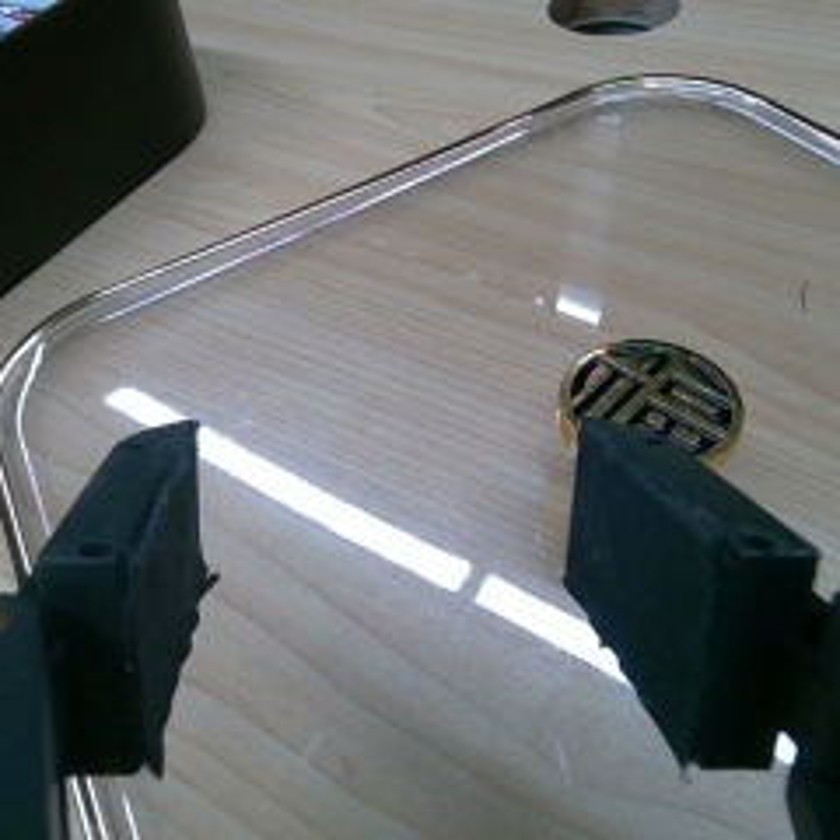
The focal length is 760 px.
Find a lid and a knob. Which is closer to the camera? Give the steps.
Lid: pixel (369, 295), depth ≈ 21.6 cm
Knob: pixel (652, 393), depth ≈ 14.5 cm
Depths: 14.5 < 21.6
Closer: knob
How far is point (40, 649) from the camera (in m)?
0.063
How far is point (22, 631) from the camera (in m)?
0.064
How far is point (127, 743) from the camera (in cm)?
7.1
